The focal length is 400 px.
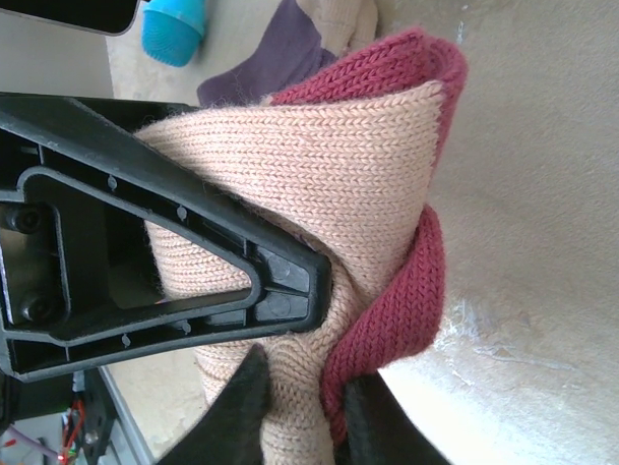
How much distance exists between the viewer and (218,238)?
8.0cm

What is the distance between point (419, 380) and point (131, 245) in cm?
12.7

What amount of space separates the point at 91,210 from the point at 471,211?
0.444ft

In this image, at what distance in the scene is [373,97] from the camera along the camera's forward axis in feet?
0.216

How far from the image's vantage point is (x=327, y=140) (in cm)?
6.6

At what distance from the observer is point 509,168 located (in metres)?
0.153

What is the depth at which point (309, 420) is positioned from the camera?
0.073 m

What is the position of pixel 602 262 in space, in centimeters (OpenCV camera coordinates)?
(9.5, 0.9, 13.0)

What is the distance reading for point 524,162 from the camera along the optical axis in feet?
0.491

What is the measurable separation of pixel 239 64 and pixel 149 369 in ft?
0.858

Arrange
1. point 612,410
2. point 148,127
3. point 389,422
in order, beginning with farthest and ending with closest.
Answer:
1. point 612,410
2. point 148,127
3. point 389,422

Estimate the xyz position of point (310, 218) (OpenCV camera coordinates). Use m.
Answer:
(0.000, -0.003, 0.073)

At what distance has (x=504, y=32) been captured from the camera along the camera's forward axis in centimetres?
16.0

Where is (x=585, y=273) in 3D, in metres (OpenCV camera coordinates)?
(0.091, 0.013, 0.133)

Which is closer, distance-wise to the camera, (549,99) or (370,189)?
(370,189)

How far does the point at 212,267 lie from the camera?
8.5 centimetres

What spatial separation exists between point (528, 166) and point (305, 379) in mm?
122

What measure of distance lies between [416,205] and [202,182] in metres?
0.042

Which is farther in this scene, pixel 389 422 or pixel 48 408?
pixel 48 408

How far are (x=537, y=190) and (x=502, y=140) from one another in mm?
24

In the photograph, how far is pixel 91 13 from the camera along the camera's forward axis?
10.2cm

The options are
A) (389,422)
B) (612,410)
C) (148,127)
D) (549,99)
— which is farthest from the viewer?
(549,99)
